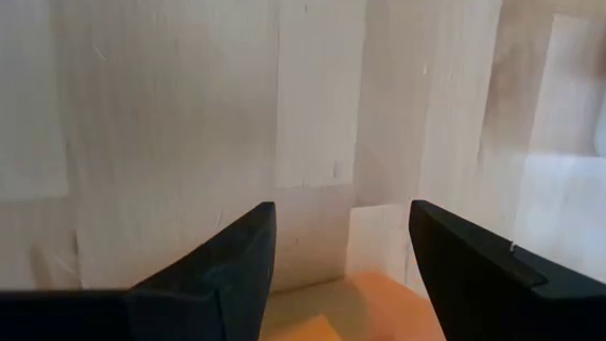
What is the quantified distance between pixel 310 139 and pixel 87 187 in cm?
10.8

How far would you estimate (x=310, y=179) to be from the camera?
7.68 inches

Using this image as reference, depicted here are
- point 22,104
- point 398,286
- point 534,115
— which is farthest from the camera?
point 534,115

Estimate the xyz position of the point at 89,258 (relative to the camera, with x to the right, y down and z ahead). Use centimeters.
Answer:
(-10.0, 4.1, 16.5)

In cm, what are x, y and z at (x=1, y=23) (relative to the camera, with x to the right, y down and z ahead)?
(-11.4, -5.6, 13.3)

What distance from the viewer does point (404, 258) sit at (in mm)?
234

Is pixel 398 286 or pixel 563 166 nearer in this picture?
pixel 398 286

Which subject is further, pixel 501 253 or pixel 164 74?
pixel 164 74

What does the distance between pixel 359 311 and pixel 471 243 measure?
0.415ft

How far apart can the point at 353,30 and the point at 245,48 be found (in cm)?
5.9

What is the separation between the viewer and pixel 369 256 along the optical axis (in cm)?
22.3

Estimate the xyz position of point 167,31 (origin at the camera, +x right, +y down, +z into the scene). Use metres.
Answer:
(-0.059, -0.061, 0.153)

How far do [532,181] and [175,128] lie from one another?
252 mm

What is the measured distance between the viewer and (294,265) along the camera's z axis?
20.5 cm

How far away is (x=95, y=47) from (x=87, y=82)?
0.050 feet

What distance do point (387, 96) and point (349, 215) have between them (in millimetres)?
73

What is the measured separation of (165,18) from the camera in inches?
5.96

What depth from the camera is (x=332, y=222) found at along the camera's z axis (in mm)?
207

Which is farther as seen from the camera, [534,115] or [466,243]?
[534,115]

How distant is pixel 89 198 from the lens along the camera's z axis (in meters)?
0.159

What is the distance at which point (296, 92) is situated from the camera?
18.0 cm

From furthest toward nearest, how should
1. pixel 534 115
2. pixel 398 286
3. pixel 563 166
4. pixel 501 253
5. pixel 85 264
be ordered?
pixel 563 166
pixel 534 115
pixel 398 286
pixel 85 264
pixel 501 253

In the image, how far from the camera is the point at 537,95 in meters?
0.240
